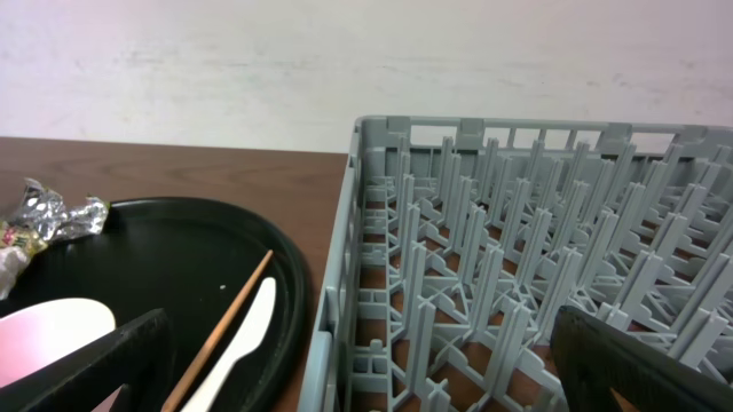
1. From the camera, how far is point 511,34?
Depth: 51.5 centimetres.
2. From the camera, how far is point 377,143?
Depth: 47.4 centimetres.
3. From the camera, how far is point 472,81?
Depth: 55.0 centimetres.
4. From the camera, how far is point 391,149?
Depth: 47.7 centimetres.
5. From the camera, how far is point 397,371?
Depth: 25.7 centimetres.
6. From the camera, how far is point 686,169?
Depth: 45.5 centimetres.
